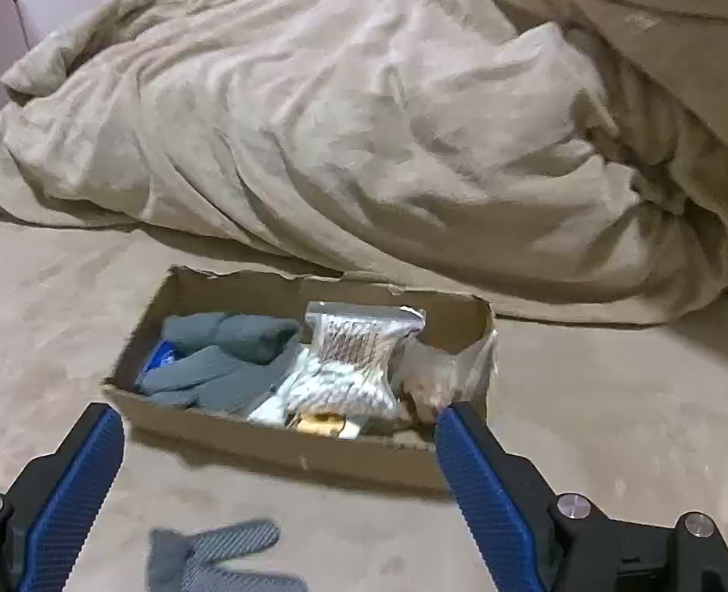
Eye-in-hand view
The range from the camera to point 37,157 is 49 cm.
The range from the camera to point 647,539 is 7 cm.
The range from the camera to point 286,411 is 31 cm.
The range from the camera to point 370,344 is 32 cm.
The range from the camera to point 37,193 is 55 cm.
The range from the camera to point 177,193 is 45 cm.
